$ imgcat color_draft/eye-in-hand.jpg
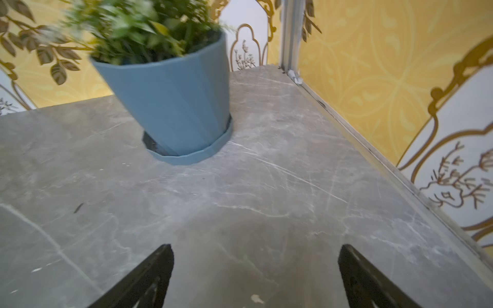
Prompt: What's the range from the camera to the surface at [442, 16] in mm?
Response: 198

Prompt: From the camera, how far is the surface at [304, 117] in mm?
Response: 315

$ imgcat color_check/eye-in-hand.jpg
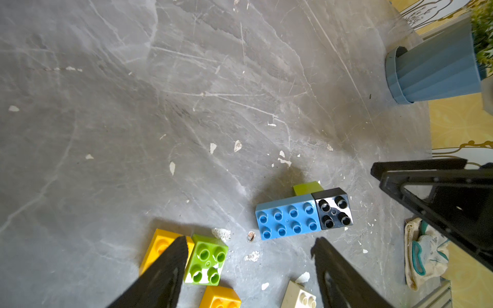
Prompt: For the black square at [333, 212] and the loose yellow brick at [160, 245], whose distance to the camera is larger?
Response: black square

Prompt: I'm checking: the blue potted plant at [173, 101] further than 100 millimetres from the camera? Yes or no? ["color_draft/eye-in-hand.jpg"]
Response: Yes

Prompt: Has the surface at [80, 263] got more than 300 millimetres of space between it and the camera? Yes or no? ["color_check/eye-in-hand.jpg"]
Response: No

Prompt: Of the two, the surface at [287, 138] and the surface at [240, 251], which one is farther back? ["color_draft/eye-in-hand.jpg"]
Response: surface at [287, 138]

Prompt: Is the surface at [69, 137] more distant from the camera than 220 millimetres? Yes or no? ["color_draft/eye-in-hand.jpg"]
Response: Yes

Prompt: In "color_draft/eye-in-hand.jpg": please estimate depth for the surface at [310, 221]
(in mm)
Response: 189

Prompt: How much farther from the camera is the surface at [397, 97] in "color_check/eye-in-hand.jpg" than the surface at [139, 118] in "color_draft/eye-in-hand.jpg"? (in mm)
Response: 222

